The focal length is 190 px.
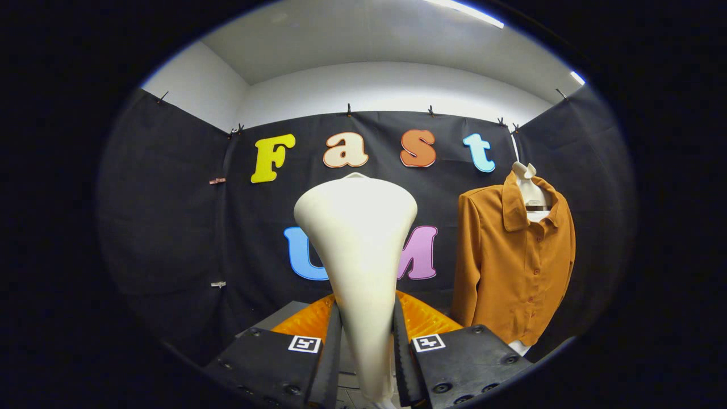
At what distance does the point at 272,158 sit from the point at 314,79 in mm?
868

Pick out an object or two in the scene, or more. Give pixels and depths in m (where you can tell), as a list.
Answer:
- grey tabletop (283,315): 0.442 m
- shirt (514,261): 0.326 m
- pale mannequin form (530,187)
- garment steamer (359,267)

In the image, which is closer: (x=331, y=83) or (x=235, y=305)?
(x=235, y=305)

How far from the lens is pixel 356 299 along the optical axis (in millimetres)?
106

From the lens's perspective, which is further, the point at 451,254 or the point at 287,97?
the point at 287,97

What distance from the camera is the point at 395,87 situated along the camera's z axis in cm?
105.0

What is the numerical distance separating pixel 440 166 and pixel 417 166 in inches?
5.47

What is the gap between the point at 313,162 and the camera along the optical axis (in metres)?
0.947

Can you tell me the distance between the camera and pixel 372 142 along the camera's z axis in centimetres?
97.4

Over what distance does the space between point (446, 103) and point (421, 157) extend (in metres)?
0.611

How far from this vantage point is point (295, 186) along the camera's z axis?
931 millimetres

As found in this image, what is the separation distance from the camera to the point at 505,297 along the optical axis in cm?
30.7

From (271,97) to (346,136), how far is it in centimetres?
83.8

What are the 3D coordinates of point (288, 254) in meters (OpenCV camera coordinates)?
(-0.415, 0.256, 0.893)

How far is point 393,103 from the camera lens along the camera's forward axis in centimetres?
102.5

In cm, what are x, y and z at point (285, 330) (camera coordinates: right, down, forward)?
(-4.5, 7.5, 7.5)

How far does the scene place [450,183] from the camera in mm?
947
